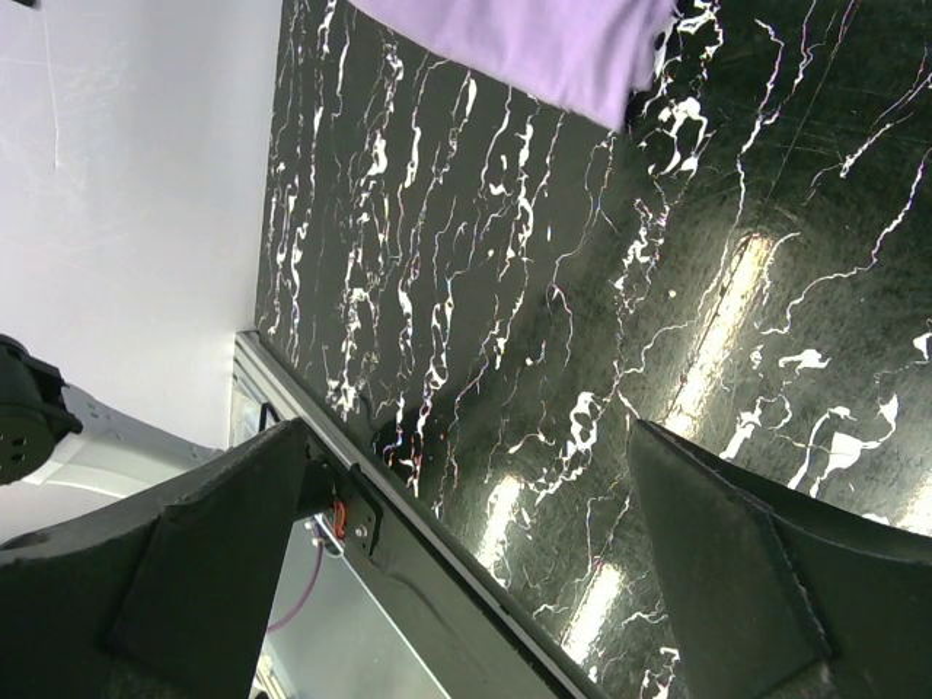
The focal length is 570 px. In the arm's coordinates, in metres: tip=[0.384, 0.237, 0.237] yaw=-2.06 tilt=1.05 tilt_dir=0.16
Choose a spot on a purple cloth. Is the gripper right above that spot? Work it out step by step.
Purple cloth: pixel (577, 54)
Where the gripper would land: (776, 357)
Gap right in the picture ≈ -0.113 m
Gap up in the picture ≈ 0.180 m
Picture right, in the arm's axes = (cos(yaw), sin(yaw)) = (cos(-2.06), sin(-2.06)) = (-0.470, -0.883)
Picture up, in the arm's axes = (-sin(yaw), cos(yaw)) = (0.883, -0.470)
Move = gap right × picture right + gap up × picture up = -0.113 × (-0.470, -0.883) + 0.180 × (0.883, -0.470) = (0.212, 0.015) m
Target = tip + move = (0.384, 0.237) + (0.212, 0.015) = (0.596, 0.252) m
Distance to move = √(0.212² + 0.015²) = 0.213 m
Lined up (within 0.02 m)? 0.213 ≥ 0.02, so no
